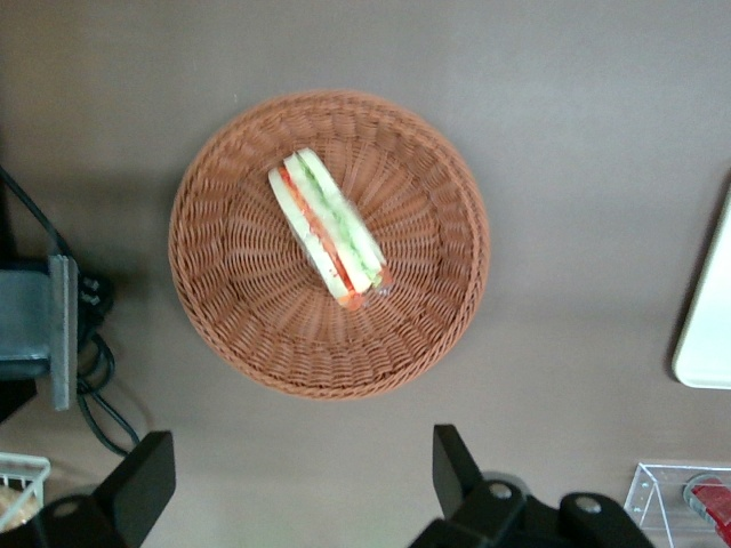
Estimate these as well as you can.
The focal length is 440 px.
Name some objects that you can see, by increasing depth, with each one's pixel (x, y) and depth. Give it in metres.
wrapped sandwich: [351, 264], 0.335 m
brown wicker basket: [242, 280], 0.454 m
white plastic basket: [26, 473], 0.522 m
clear plastic container: [655, 500], 0.581 m

